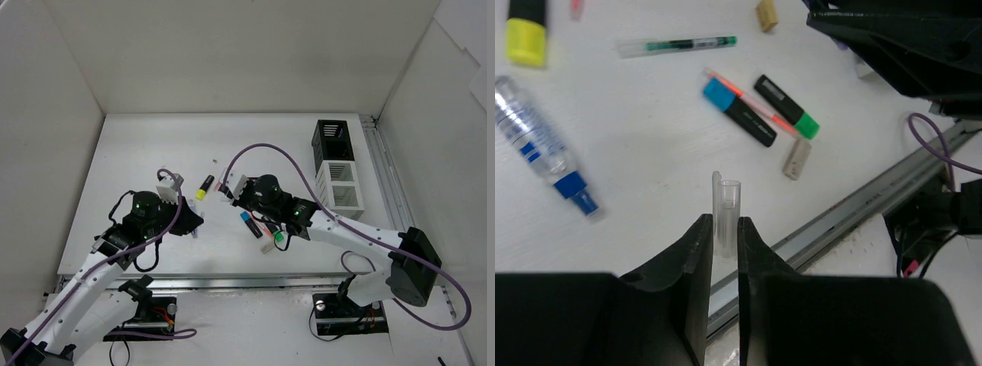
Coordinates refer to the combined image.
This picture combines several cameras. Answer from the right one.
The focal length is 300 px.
As seen in the photo, which lies farther from the camera: the tube located at (542, 147) or the blue highlighter located at (737, 112)?
A. the blue highlighter B. the tube
=> A
What distance is the spot at (542, 258) from the camera at?
A. 20.9 in B. 10.0 in
=> B
Quick one: depth of the spot at (924, 192)?
A. 190.0 in B. 90.0 in C. 42.7 in D. 20.2 in
=> D
Between the spot at (589, 40) and the spot at (858, 232), what's closest to the camera?
A. the spot at (589, 40) B. the spot at (858, 232)
=> A
